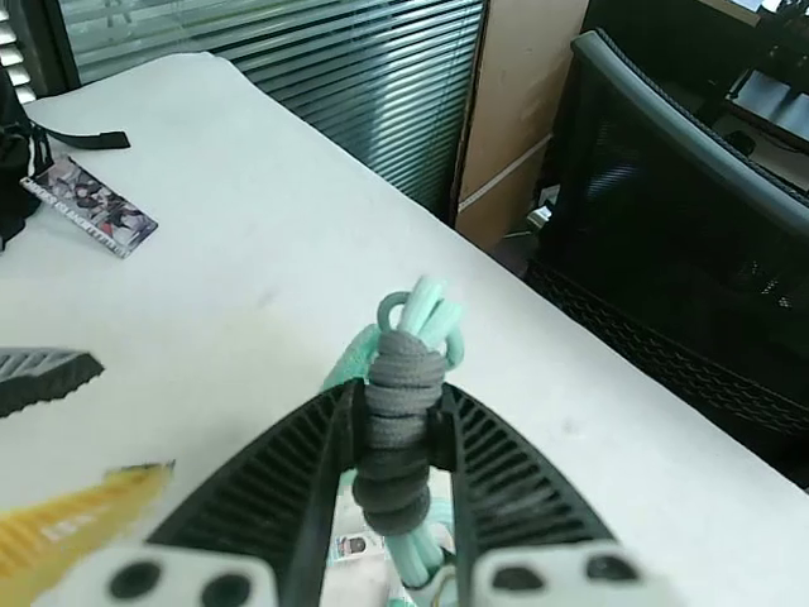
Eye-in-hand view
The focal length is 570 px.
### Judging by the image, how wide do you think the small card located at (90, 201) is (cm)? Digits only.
4.4

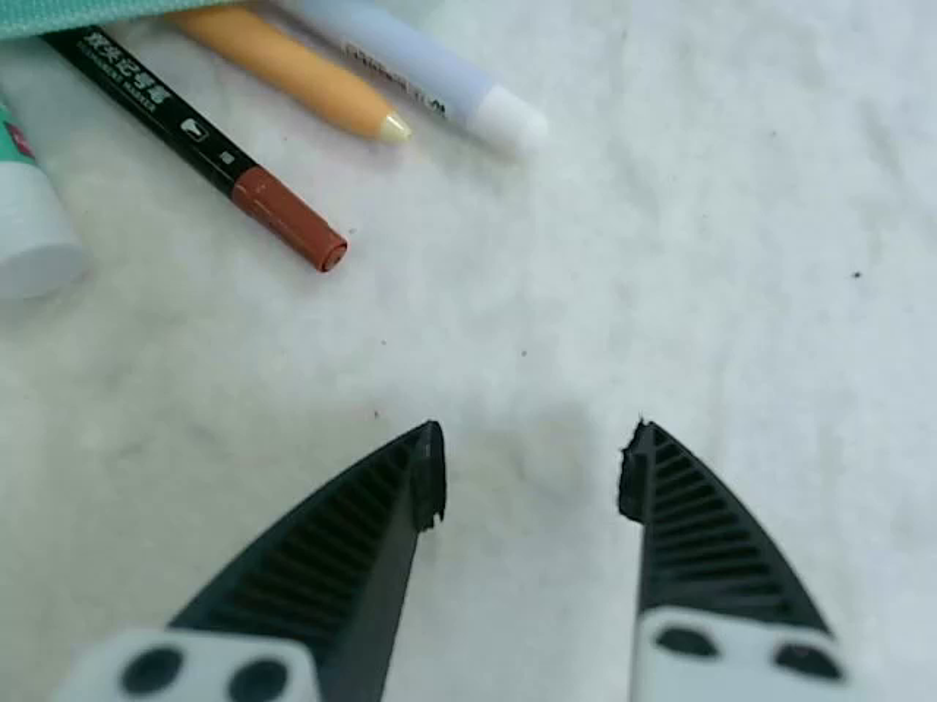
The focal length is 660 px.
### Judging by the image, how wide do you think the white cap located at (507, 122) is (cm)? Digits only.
1.7

